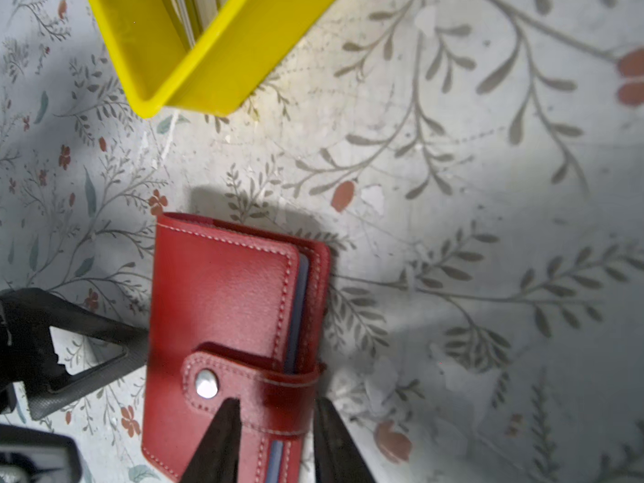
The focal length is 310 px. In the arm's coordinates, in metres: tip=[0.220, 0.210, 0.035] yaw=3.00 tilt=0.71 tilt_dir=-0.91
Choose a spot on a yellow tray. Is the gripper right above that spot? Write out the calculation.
Yellow tray: pixel (206, 79)
Going straight down, the gripper lands at: (287, 411)
Offset right in the image ≈ -0.023 m
Offset up in the image ≈ 0.101 m
Image right, in the arm's axes = (cos(yaw), sin(yaw)) = (cos(3.00), sin(3.00)) = (-0.990, 0.141)
Image up, in the arm's axes = (-sin(yaw), cos(yaw)) = (-0.141, -0.990)
Move = offset right × image right + offset up × image up = -0.023 × (-0.990, 0.141) + 0.101 × (-0.141, -0.990) = (0.009, -0.103) m
New position = tip + move = (0.220, 0.210) + (0.009, -0.103) = (0.229, 0.107) m
Length of the move = √(0.009² + (-0.103)²) = 0.103 m
Lined up (within 0.02 m)? 0.103 ≥ 0.02, so no
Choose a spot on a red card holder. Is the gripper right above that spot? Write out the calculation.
Red card holder: pixel (224, 266)
Going straight down, the gripper lands at: (287, 411)
Offset right in the image ≈ -0.023 m
Offset up in the image ≈ 0.043 m
Image right, in the arm's axes = (cos(yaw), sin(yaw)) = (cos(3.00), sin(3.00)) = (-0.990, 0.141)
Image up, in the arm's axes = (-sin(yaw), cos(yaw)) = (-0.141, -0.990)
Move = offset right × image right + offset up × image up = -0.023 × (-0.990, 0.141) + 0.043 × (-0.141, -0.990) = (0.017, -0.046) m
New position = tip + move = (0.220, 0.210) + (0.017, -0.046) = (0.237, 0.164) m
Length of the move = √(0.017² + (-0.046)²) = 0.049 m
Lined up (within 0.02 m)? 0.049 ≥ 0.02, so no
